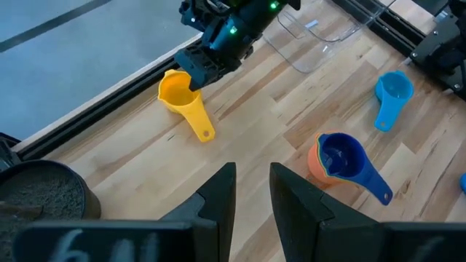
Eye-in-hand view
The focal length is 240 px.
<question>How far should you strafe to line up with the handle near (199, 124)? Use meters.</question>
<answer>left 0.069 m</answer>
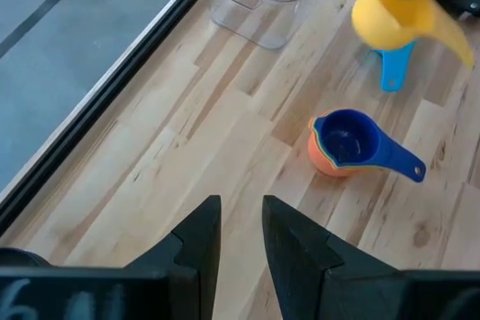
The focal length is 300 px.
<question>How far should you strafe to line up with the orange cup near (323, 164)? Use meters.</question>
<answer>right 0.126 m</answer>
